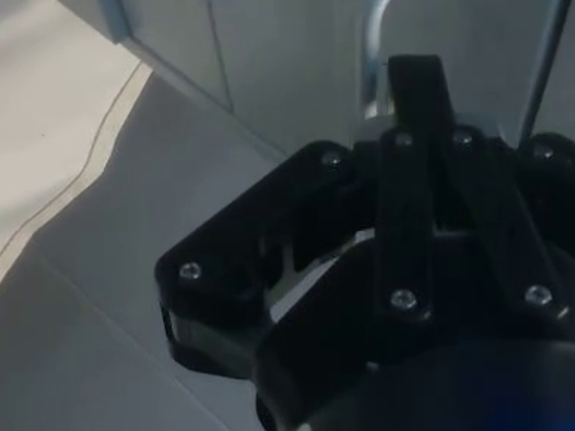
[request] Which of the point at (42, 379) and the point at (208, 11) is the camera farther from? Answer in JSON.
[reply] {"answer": "point at (42, 379)"}
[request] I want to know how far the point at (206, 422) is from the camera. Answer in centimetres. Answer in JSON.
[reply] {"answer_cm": 126.9}
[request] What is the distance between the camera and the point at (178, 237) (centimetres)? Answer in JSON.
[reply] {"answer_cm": 134.2}
